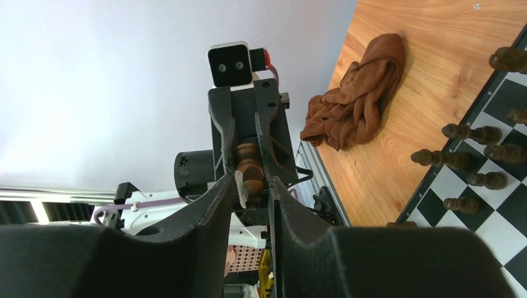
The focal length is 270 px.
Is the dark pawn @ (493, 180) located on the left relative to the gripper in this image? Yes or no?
no

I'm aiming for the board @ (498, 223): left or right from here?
The board @ (498, 223)? right.

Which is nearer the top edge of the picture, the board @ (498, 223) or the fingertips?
The fingertips are nearer the top of the picture than the board @ (498, 223).

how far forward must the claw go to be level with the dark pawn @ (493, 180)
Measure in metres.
Looks like 0.04 metres.

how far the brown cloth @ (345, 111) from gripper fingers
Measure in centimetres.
Distance is 34 centimetres.

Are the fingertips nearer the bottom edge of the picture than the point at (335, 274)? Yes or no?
No.

